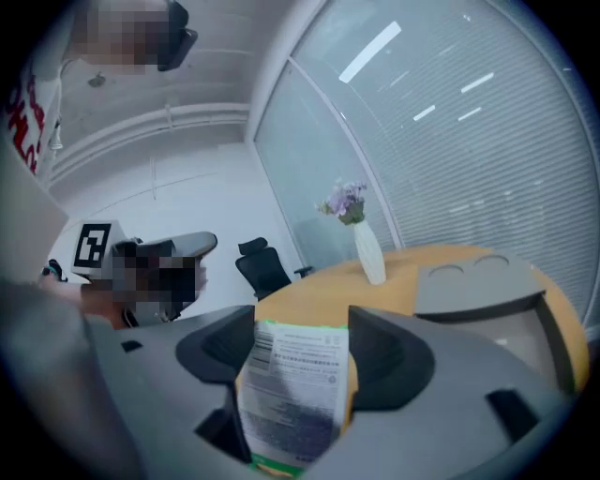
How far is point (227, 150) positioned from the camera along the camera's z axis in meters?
1.688

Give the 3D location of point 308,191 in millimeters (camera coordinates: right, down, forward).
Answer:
(72, -398, 1159)

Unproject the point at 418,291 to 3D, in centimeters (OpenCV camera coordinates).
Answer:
(24.1, 10.7, 23.1)

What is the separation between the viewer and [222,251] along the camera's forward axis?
1453 mm

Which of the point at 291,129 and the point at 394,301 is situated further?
the point at 291,129

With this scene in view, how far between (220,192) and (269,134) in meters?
0.883

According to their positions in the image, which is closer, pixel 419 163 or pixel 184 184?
pixel 419 163

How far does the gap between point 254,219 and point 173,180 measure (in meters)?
1.141

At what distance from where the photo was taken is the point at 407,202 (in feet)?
1.958

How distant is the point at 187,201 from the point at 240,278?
1.092m

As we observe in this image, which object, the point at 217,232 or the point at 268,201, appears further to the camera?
the point at 268,201

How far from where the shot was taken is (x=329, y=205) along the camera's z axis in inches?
16.45

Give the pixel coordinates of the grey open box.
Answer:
(478,286)

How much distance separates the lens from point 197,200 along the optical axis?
1.415 m

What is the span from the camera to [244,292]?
57.50 inches

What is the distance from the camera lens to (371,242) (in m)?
0.407

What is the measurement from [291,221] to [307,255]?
1.344 feet

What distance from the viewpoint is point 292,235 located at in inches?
64.02
